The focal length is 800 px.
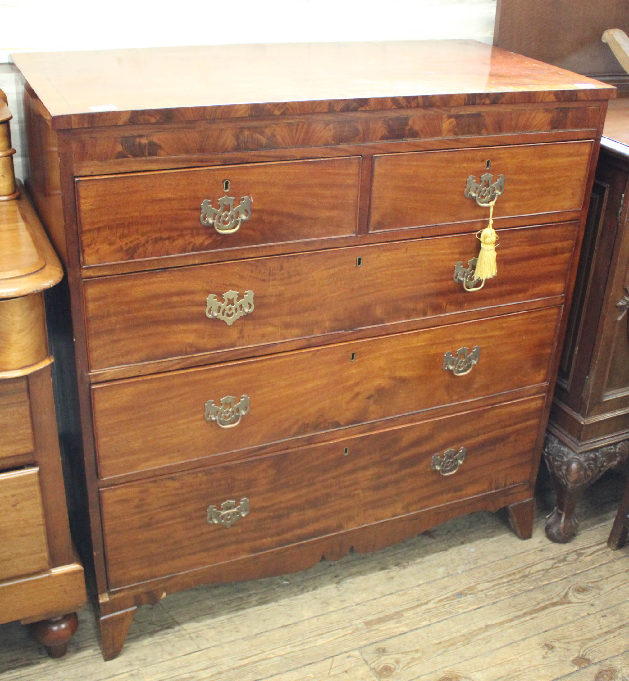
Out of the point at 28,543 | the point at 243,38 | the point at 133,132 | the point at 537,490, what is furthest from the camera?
the point at 537,490

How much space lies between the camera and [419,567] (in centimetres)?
209

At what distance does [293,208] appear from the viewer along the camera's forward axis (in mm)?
1502

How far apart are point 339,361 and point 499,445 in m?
0.56

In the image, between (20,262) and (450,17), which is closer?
(20,262)

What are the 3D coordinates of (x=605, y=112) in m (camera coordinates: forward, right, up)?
(1.70, 0.62, 0.48)

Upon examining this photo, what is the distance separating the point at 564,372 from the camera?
6.88ft

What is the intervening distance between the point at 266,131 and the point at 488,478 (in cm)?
109

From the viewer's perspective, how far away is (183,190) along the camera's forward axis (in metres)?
1.40

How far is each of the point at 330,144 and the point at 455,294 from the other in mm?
470

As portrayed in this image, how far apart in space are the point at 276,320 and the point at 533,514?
103 centimetres

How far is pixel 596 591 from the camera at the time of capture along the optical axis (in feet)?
6.64

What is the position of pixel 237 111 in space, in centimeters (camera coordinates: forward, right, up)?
(137, -13, 39)

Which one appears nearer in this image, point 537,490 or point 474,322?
point 474,322

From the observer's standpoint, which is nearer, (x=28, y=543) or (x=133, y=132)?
(x=133, y=132)

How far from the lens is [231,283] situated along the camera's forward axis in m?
1.52

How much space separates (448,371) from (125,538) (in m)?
0.80

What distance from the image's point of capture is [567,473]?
208 cm

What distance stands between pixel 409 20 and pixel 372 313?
897 millimetres

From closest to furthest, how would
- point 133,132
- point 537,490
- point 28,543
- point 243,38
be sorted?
point 133,132 → point 28,543 → point 243,38 → point 537,490

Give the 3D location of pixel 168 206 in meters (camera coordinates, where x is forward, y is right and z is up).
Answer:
(1.40, -0.25, 0.23)

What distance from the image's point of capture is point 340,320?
1659mm

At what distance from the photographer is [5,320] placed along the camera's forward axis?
1382mm
